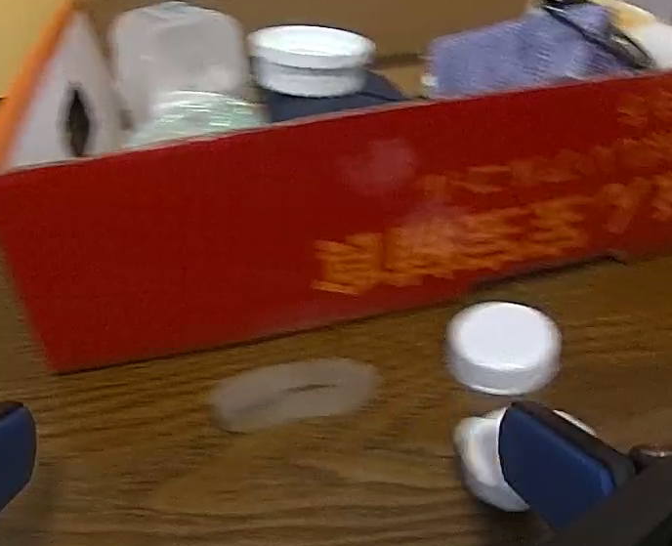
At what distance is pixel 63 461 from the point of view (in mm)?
184

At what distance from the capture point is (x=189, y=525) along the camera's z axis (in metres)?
0.17

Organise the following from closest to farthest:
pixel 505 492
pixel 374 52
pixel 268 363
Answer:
pixel 505 492, pixel 268 363, pixel 374 52

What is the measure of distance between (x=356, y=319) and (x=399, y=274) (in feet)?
0.07

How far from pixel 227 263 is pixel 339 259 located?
32 mm

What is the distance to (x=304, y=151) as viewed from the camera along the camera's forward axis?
0.18 metres

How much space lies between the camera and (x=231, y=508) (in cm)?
17.0

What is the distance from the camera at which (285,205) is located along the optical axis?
191mm

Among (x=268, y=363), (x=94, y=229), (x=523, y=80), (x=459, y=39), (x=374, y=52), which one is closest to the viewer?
(x=94, y=229)

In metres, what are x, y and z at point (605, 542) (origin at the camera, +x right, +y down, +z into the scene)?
(0.031, 0.031, 0.075)

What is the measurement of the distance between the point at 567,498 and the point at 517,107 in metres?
0.11

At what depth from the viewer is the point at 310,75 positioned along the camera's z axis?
0.24m

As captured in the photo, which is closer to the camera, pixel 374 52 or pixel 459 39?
pixel 459 39

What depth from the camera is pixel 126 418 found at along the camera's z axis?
197 mm

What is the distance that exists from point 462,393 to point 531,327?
0.090 ft

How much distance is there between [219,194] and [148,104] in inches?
4.67

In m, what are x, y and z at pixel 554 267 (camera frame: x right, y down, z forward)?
(0.073, -0.001, 0.238)

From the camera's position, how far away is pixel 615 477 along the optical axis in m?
0.10

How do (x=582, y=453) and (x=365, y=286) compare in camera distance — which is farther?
(x=365, y=286)

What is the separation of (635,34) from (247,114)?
149mm

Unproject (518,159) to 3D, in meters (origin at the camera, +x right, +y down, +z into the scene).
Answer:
(0.051, -0.031, 0.199)

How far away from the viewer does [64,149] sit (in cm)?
25.0

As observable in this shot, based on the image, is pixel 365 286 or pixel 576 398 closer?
pixel 576 398
